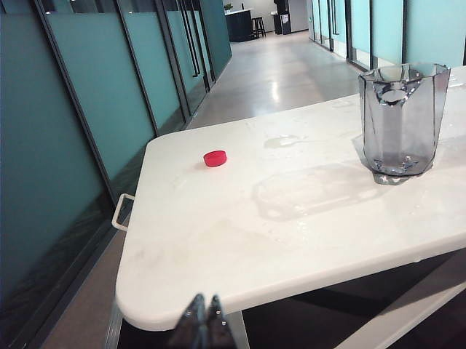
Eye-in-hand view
lateral move to align with the mug at 399,131 (mm): right by 159
the mug at 399,131 depth (from camera) (mm): 315
